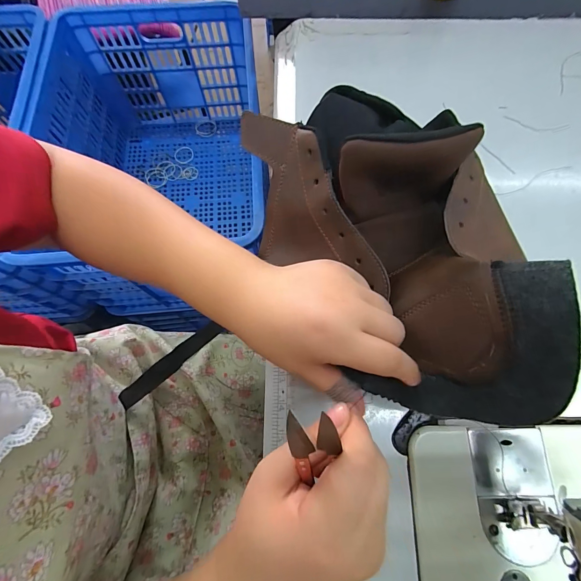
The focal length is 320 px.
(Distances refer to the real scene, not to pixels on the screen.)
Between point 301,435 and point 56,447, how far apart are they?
0.594 ft

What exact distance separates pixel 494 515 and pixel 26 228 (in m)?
0.414

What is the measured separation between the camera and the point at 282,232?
0.930ft

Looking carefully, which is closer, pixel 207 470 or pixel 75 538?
pixel 75 538

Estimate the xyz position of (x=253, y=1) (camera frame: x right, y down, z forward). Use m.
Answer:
(-0.050, -0.397, 0.442)

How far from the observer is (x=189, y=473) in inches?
15.83

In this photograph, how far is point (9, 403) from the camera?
7.67 inches

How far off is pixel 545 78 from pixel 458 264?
15.08 inches

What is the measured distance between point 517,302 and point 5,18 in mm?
996

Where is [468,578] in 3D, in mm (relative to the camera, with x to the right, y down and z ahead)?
(137, 222, 245)

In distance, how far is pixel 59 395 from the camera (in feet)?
0.748

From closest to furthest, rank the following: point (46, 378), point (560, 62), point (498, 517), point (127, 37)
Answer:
1. point (46, 378)
2. point (498, 517)
3. point (560, 62)
4. point (127, 37)

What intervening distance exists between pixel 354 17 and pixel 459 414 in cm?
50.7

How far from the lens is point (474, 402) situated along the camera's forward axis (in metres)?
0.206

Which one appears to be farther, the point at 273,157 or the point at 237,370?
the point at 237,370

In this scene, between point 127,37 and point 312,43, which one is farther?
point 127,37

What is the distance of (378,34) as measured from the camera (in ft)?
1.407

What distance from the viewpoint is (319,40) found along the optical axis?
42.8 cm

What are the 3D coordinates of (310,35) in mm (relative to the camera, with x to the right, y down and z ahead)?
(28, -341, 427)

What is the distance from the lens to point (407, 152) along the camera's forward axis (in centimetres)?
20.1

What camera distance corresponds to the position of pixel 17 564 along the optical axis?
0.651ft

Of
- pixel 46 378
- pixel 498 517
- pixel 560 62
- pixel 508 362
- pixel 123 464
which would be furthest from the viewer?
pixel 560 62

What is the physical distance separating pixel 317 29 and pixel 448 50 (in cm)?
17.6
